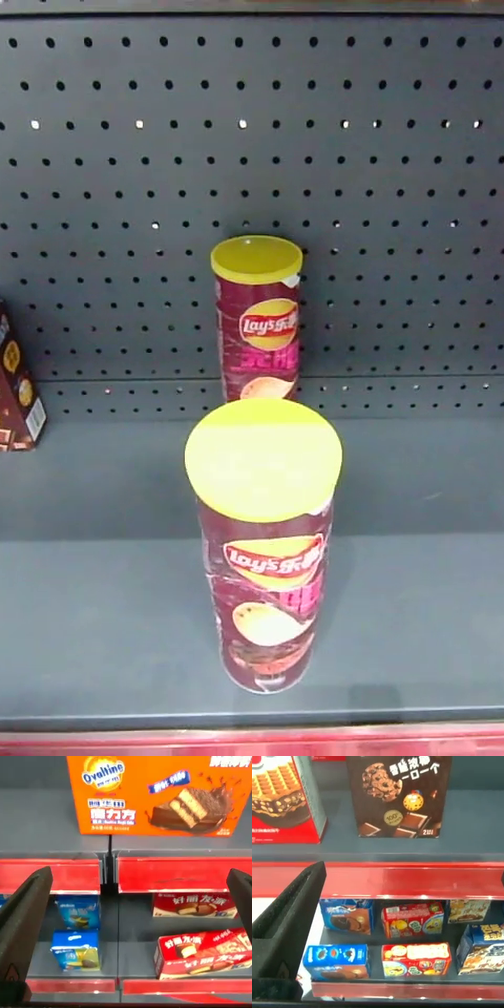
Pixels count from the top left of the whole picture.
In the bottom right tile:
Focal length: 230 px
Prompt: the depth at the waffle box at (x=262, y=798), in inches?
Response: Looks like 7.5 in.

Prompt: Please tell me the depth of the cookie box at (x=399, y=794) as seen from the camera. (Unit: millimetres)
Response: It's roughly 187 mm from the lens.

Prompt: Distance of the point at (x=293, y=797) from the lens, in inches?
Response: Depth: 7.5 in.

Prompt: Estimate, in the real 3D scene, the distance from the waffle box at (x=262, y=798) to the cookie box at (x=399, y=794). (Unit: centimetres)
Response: About 10.9 cm apart.

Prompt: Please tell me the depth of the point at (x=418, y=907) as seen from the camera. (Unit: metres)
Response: Close to 0.472 m.

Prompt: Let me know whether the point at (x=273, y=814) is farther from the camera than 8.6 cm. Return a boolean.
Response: true

